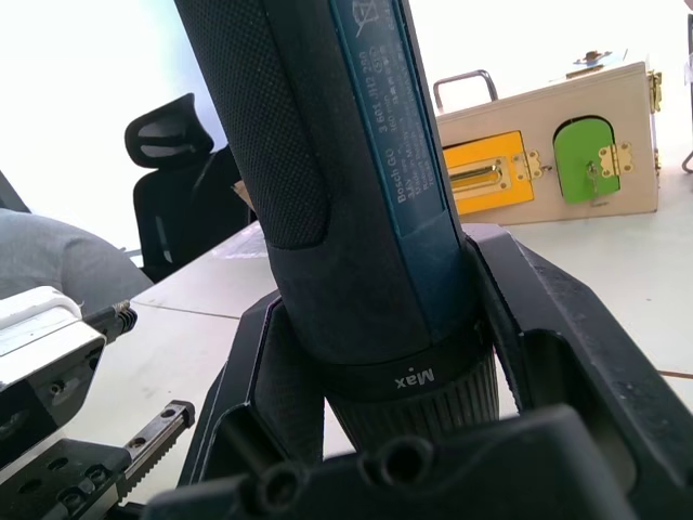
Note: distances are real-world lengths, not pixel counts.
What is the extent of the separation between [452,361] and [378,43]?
5.4 centimetres

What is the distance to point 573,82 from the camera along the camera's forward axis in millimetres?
354

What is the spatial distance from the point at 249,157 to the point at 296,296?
2.5 centimetres

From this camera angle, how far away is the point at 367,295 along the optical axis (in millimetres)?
71

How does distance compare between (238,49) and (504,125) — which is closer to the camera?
(238,49)

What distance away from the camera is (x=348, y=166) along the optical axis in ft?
0.209

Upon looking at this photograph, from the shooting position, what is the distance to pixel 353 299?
72 mm

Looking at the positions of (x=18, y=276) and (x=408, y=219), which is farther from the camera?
(x=18, y=276)

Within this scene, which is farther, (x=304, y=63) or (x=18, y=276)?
(x=18, y=276)

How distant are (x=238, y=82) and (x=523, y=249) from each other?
0.183 feet

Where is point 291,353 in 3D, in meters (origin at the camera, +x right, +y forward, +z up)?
(-0.011, 0.082, -0.019)

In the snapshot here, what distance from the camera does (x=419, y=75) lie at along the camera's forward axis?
0.067m

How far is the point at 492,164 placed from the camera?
418 millimetres

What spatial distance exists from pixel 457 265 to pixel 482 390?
0.027 meters

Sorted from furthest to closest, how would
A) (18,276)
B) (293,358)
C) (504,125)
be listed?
1. (18,276)
2. (504,125)
3. (293,358)

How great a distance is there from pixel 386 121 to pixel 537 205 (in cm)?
39.5

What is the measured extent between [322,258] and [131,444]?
5.36 inches

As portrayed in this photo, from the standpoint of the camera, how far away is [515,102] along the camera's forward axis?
1.271 ft

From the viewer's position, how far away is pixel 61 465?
0.481 feet

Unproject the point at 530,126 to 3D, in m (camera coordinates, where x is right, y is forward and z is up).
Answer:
(0.166, 0.389, 0.119)

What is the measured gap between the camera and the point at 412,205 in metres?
0.068

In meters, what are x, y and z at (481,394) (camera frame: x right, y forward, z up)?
(0.026, 0.084, -0.027)

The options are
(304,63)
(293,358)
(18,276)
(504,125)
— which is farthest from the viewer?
(18,276)
